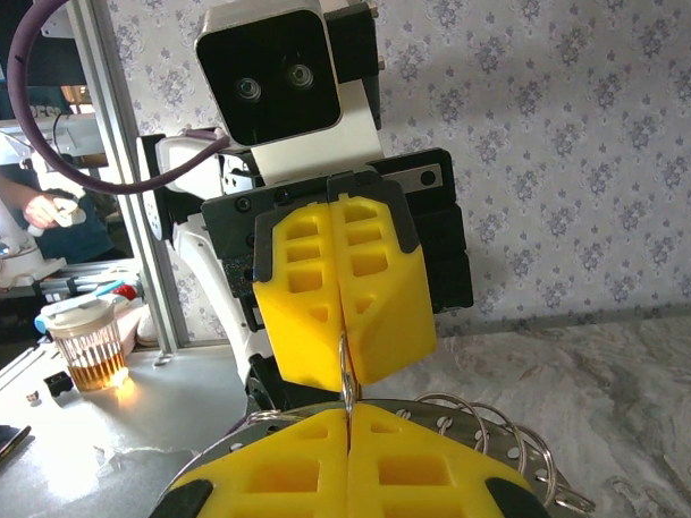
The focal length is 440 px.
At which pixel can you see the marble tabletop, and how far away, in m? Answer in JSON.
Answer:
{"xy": [625, 378], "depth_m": 0.575}

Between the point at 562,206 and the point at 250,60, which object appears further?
the point at 562,206

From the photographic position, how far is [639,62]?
636 mm

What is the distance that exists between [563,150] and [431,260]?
59.9 centimetres

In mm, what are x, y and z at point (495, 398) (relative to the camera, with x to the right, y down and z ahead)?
(192, 179, 564)

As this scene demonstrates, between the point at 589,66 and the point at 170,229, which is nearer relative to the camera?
the point at 170,229

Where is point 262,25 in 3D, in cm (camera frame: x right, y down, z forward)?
(-2.6, -7.3, 13.9)

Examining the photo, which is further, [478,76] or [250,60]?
[478,76]

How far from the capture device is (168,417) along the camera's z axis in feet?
1.932

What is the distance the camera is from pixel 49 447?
1.823 ft

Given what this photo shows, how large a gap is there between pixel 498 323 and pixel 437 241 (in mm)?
646

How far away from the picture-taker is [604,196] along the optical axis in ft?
2.300

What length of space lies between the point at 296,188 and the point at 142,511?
1.429ft

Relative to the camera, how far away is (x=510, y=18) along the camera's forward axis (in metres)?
0.619

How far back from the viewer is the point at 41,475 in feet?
1.673

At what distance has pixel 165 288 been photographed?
74.0cm

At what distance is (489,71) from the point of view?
0.642 meters

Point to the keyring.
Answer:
(512, 436)

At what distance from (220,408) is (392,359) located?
545mm
